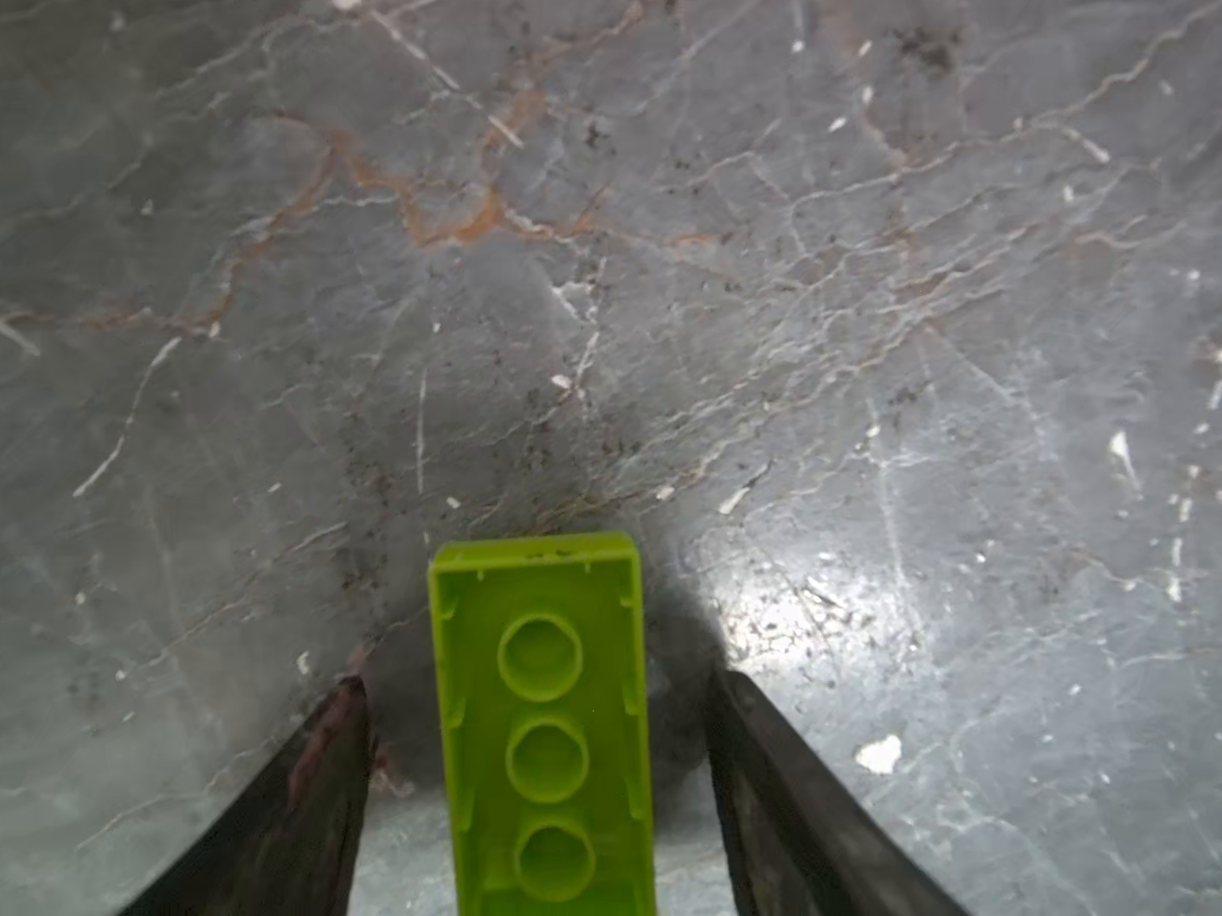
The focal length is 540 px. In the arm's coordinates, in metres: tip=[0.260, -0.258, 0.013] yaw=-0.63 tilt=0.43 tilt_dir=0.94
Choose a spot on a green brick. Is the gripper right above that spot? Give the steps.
Green brick: at (544, 727)
Going straight down, the gripper lands at: (537, 721)
Offset right in the image ≈ 0.001 m
Offset up in the image ≈ 0.003 m
Image right, in the arm's axes = (cos(yaw), sin(yaw)) = (cos(-0.63), sin(-0.63)) = (0.808, -0.589)
Image up, in the arm's axes = (-sin(yaw), cos(yaw)) = (0.589, 0.808)
Move = offset right * image right + offset up * image up = 0.001 * (0.808, -0.589) + 0.003 * (0.589, 0.808) = (0.003, 0.002) m
Goal = tip + move = (0.260, -0.258) + (0.003, 0.002) = (0.263, -0.256) m
Distance to move = sqrt(0.003^2 + 0.002^2) = 0.004 m
Lined up (within 0.02 m)? 0.004 < 0.02, so yes
